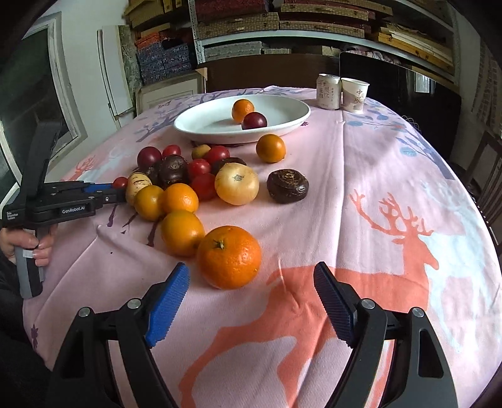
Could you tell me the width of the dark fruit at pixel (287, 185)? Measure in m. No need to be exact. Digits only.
0.04
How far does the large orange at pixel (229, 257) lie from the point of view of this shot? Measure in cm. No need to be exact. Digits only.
11
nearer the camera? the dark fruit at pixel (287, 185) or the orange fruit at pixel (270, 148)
dark fruit
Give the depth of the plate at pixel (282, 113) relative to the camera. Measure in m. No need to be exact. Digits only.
0.36
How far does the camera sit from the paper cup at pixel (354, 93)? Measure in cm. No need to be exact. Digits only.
34
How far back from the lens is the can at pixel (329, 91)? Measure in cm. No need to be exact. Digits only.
37
